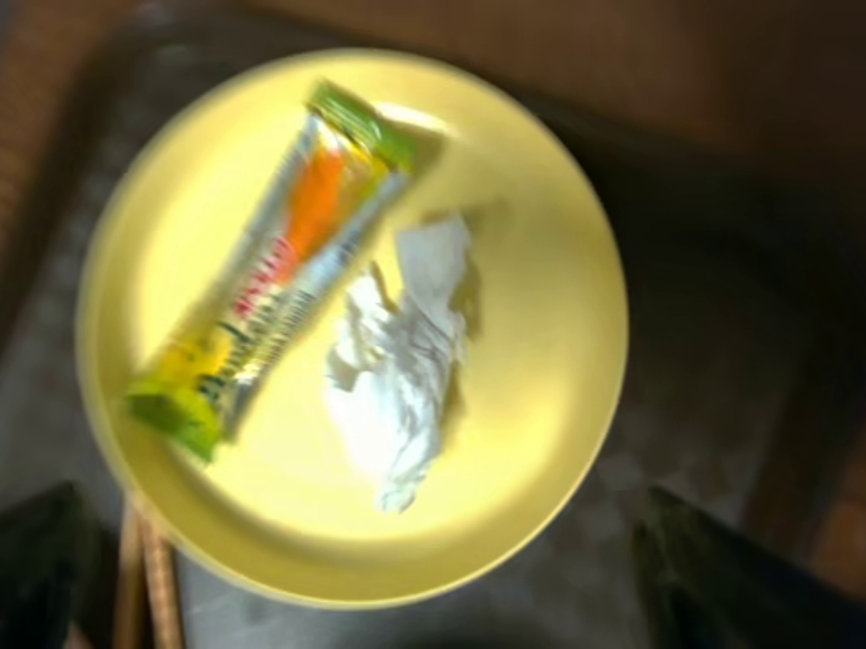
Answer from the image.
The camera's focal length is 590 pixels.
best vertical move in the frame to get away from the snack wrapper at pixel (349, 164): down
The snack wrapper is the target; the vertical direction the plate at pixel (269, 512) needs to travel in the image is up.
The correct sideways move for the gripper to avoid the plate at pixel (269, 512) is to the right.
